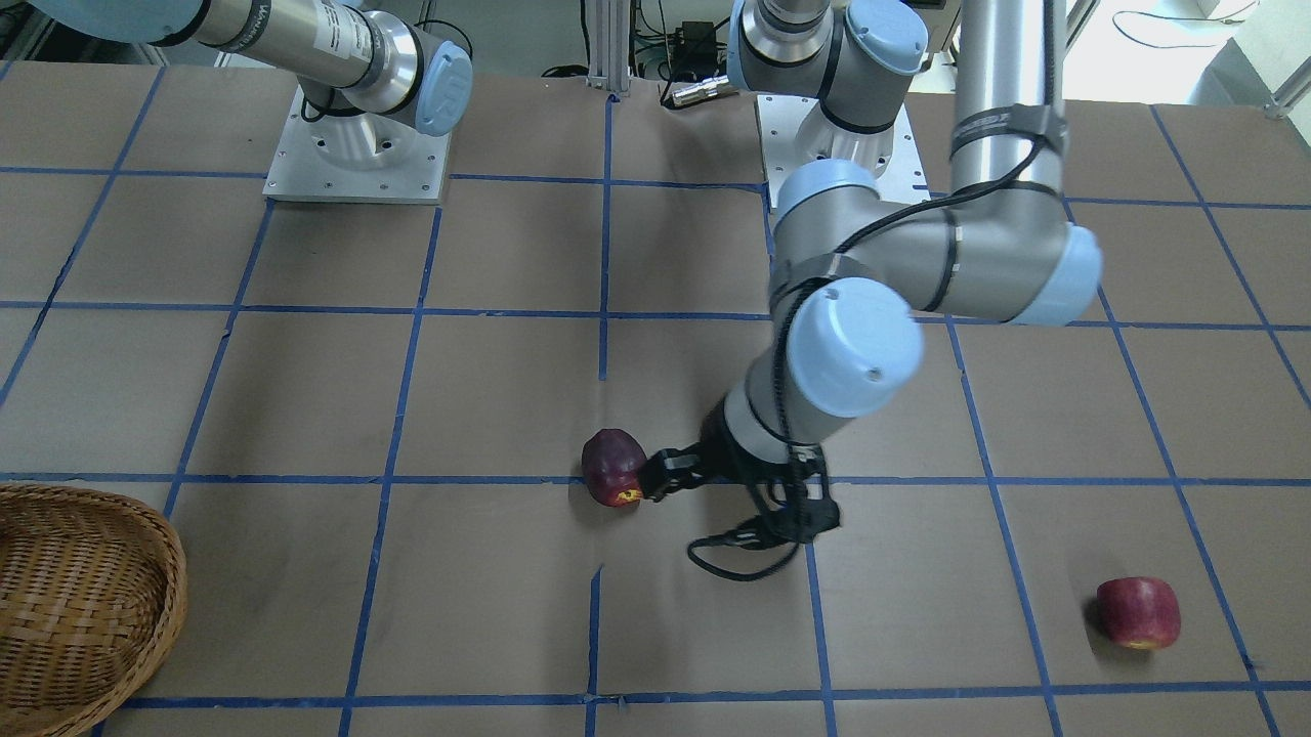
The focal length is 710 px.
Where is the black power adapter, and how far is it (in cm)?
(694, 48), 223.2 cm
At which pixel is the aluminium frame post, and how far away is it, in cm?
(608, 19), 108.6 cm
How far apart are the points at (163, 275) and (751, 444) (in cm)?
88.1
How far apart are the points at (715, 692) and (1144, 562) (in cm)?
53.0
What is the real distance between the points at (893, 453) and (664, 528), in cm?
30.3
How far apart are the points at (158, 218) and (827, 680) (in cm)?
108.2
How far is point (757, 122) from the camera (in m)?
1.164
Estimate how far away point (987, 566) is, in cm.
82.7
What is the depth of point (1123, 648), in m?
0.775
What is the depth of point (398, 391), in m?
0.900
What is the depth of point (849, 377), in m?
0.418
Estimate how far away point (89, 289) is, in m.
0.949
